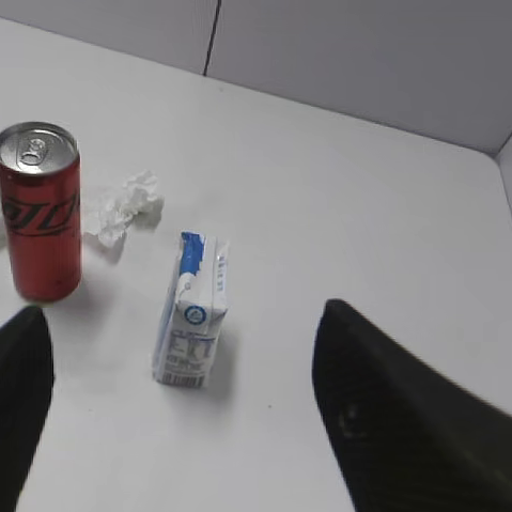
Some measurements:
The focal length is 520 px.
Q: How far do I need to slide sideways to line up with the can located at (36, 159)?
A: left 0.091 meters
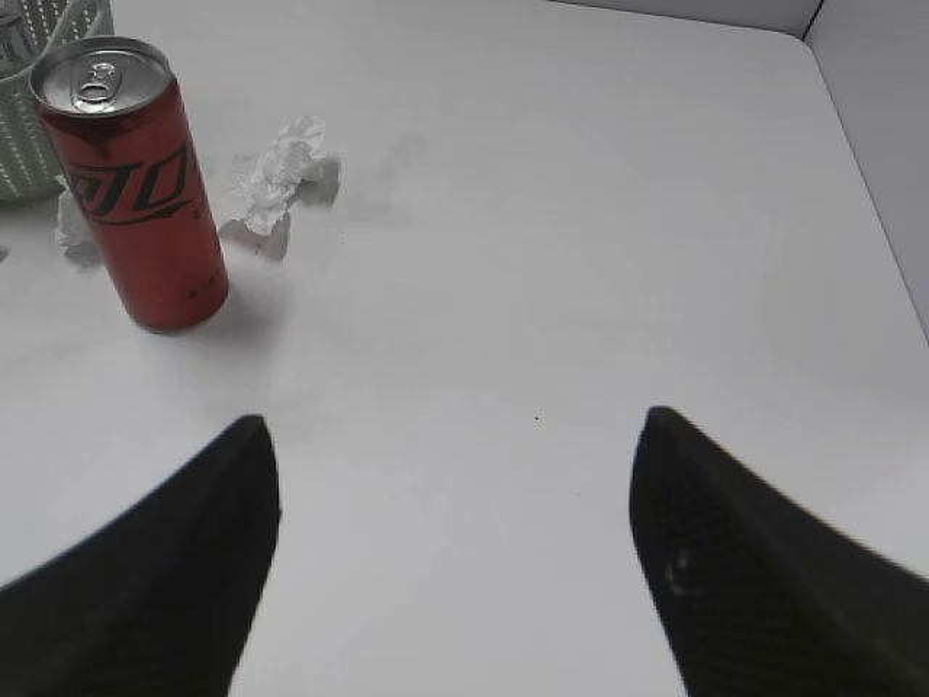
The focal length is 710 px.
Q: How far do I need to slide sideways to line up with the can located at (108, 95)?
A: left 0.133 meters
